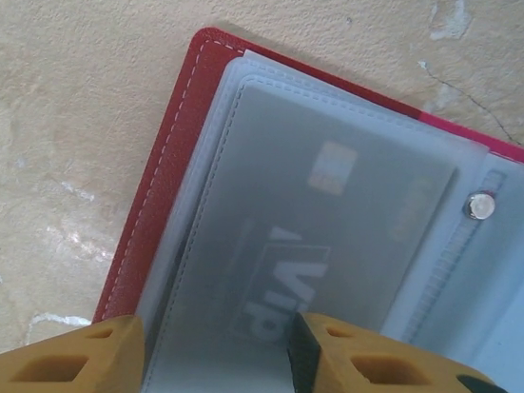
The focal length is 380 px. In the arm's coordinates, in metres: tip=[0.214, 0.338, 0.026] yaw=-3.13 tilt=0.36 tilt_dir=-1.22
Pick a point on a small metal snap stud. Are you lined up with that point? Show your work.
Small metal snap stud: at (482, 206)
Spot straight below the gripper: (221, 326)
Error right in the picture ≈ 0.061 m
Error up in the picture ≈ 0.032 m
Picture right, in the arm's axes = (cos(yaw), sin(yaw)) = (cos(-3.13), sin(-3.13)) = (-1.000, -0.012)
Picture up, in the arm's axes = (-sin(yaw), cos(yaw)) = (0.012, -1.000)
Move = error right × picture right + error up × picture up = 0.061 × (-1.000, -0.012) + 0.032 × (0.012, -1.000) = (-0.061, -0.033) m
Target = tip + move = (0.214, 0.338) + (-0.061, -0.033) = (0.153, 0.305) m
Distance to move = √((-0.061)² + (-0.033)²) = 0.069 m
Lined up (within 0.02 m)? 0.069 ≥ 0.02, so no
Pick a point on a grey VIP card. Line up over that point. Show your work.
Grey VIP card: at (334, 227)
Spot straight below the gripper: (221, 326)
Error right in the picture ≈ 0.026 m
Error up in the picture ≈ 0.028 m
Picture right, in the arm's axes = (cos(yaw), sin(yaw)) = (cos(-3.13), sin(-3.13)) = (-1.000, -0.012)
Picture up, in the arm's axes = (-sin(yaw), cos(yaw)) = (0.012, -1.000)
Move = error right × picture right + error up × picture up = 0.026 × (-1.000, -0.012) + 0.028 × (0.012, -1.000) = (-0.026, -0.028) m
Target = tip + move = (0.214, 0.338) + (-0.026, -0.028) = (0.188, 0.310) m
Distance to move = √((-0.026)² + (-0.028)²) = 0.038 m
Lined up already (within 0.02 m)? 0.038 ≥ 0.02, so no
